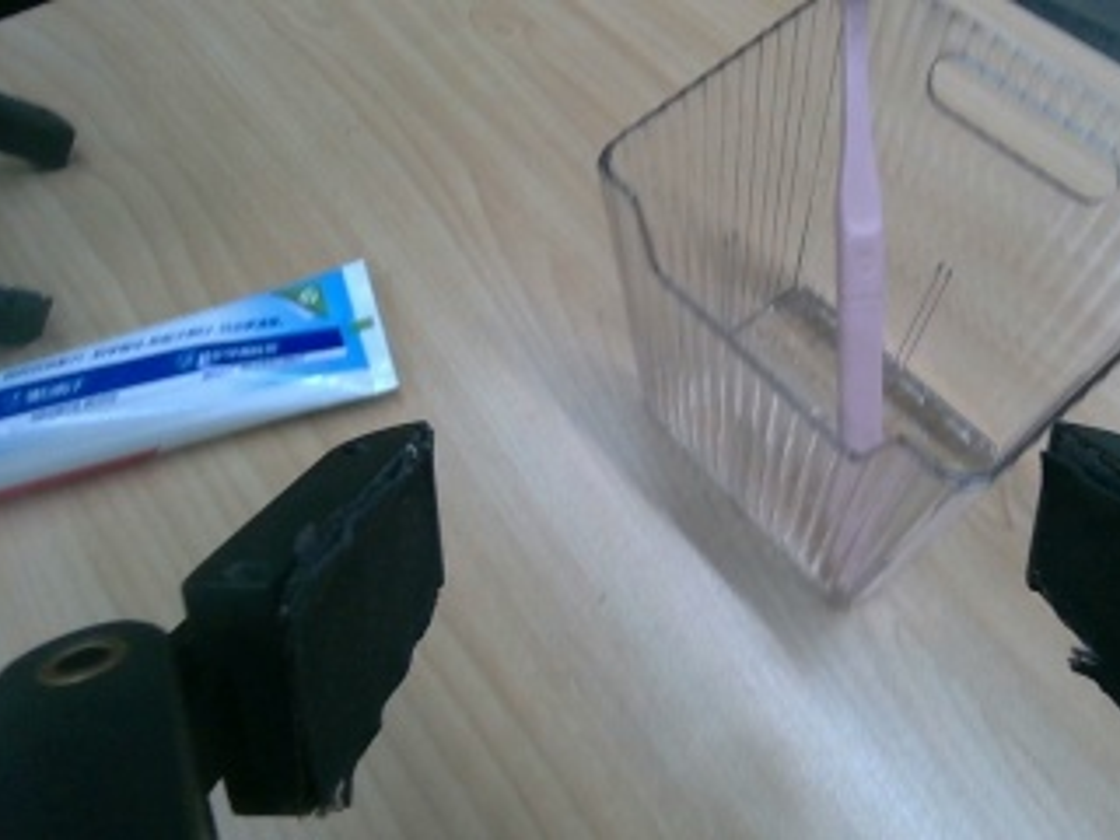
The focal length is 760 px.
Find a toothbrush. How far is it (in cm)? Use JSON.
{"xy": [859, 201], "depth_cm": 19.5}
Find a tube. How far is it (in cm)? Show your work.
Position in the image: (271, 358)
Edges: (132, 335), (165, 450)
Span in the image = √((165 - 132)² + (450 - 335)²) = 120 px
Actual span ≈ 3.9 cm
Distance = focal length × actual span / span in the image = 760 × 3.9 / 120 = 24.7 cm
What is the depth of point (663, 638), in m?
0.223
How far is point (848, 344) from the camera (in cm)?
19.9
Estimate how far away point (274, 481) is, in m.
0.250
